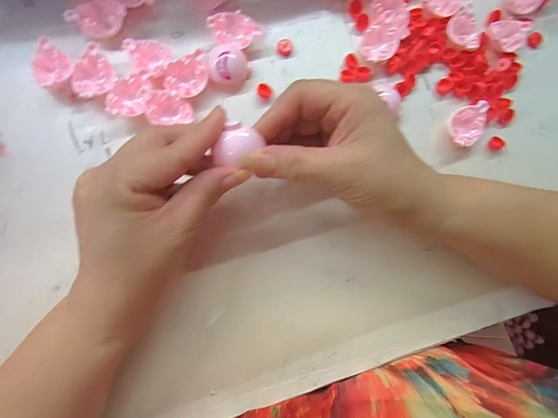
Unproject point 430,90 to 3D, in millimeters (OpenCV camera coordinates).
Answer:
(131, -102, 247)

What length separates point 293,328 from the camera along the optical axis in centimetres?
22.4

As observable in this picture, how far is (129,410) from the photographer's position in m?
0.204

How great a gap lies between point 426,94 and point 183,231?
23.0cm

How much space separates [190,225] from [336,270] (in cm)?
12.3

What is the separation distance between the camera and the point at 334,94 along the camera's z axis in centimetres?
16.1

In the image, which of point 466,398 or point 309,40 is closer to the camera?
point 466,398

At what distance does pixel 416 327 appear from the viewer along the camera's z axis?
0.751ft

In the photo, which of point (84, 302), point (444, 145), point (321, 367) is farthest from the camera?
point (444, 145)

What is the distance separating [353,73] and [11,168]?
0.275 meters

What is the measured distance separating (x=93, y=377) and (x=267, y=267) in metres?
0.123

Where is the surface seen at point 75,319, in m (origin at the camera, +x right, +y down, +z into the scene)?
(-0.108, 0.059, 0.151)

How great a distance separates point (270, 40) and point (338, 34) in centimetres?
5.8

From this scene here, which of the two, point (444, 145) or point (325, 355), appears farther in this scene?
point (444, 145)

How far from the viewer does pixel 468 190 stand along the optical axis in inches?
6.76

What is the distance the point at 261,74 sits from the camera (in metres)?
0.236

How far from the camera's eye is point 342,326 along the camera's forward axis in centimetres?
22.5

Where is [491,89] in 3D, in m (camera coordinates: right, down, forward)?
(0.185, -0.105, 0.250)

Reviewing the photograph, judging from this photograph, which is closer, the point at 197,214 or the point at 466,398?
the point at 197,214

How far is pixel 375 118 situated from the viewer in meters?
0.158

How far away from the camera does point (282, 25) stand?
24.2cm

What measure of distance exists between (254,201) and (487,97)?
221 millimetres

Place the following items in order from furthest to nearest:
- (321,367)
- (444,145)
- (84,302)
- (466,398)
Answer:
(444,145) → (321,367) → (466,398) → (84,302)
